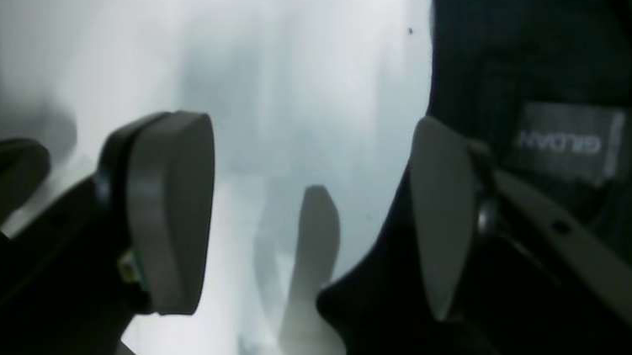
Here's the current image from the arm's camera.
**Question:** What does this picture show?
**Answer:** It shows a gripper's dark fingers close to a piece of dark clothing on a pale surface.

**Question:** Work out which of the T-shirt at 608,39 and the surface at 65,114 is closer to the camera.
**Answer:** T-shirt at 608,39

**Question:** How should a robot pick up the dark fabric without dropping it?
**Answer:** Pinch a fold or edge of the fabric firmly between the fingers and lift it slowly.

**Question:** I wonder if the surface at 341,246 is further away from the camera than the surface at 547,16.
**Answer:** Yes

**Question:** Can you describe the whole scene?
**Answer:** Dark fabric with a printed label lies on a pale, slightly shiny surface. Two dark gripper fingers reach into the view, one on the left and one over the fabric on the right.

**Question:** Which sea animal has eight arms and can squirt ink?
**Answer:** The octopus has eight arms and can squirt ink.

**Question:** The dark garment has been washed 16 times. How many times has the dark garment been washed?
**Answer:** 16 times

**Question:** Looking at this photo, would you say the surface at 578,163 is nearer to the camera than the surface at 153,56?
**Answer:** Yes

